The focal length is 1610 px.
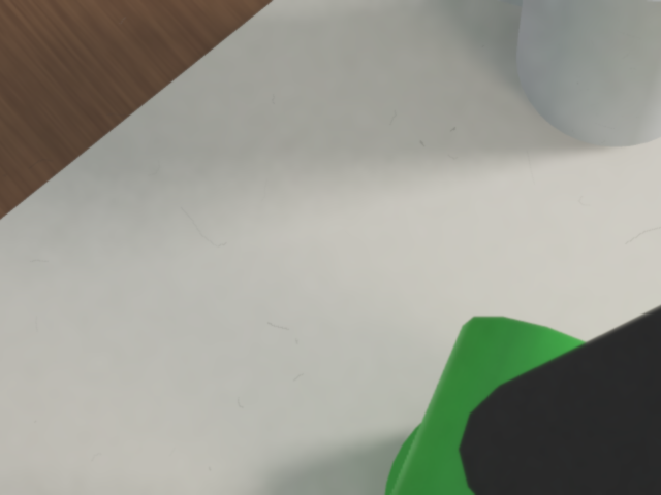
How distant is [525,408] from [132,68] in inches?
10.45

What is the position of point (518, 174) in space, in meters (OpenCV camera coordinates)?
(0.065, -0.025, 0.552)

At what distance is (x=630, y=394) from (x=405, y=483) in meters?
0.13

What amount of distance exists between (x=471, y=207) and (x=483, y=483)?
0.586 ft

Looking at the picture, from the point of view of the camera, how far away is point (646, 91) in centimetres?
51.2

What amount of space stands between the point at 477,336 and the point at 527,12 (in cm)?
14.3

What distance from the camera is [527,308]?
53.6cm

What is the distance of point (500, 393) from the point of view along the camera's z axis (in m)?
0.39

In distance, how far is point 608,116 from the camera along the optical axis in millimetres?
531

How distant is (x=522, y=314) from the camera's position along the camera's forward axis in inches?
21.07

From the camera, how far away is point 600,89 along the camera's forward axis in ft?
1.69

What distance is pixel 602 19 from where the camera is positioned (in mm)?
472

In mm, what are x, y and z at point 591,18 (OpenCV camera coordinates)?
(77, -68, 475)

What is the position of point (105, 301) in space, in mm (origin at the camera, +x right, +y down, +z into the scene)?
(-76, 18, 545)

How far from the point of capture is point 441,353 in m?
0.53

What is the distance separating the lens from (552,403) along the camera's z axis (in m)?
0.34
